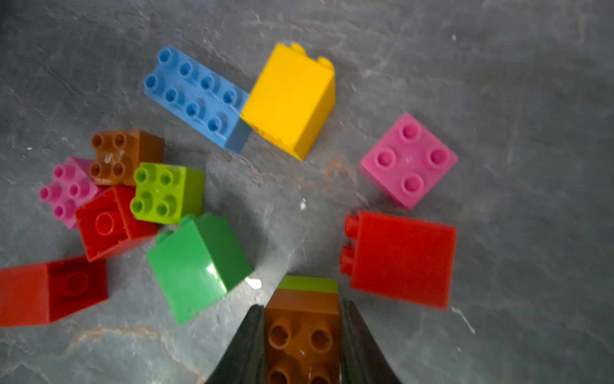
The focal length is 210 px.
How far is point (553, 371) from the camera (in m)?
0.105
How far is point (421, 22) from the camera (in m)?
0.123
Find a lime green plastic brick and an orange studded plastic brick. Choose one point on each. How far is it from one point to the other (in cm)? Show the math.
Lime green plastic brick: pixel (309, 284), depth ≈ 11.6 cm
Orange studded plastic brick: pixel (300, 336), depth ≈ 8.5 cm
Difference in the image plane ≈ 0.8 cm
Depth difference = 11.6 - 8.5 = 3.1 cm
Total distance = √(difference in the image plane² + depth difference²) = √(0.8² + 3.1²) = 3.2 cm
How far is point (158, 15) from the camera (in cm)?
15.4
